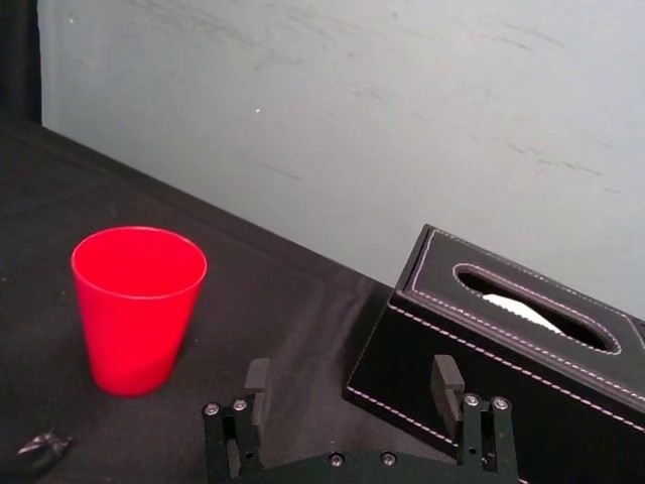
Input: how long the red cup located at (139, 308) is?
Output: about 9.4 cm
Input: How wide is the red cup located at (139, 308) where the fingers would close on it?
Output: about 5.6 cm
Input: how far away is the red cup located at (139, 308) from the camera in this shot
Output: about 18.2 cm
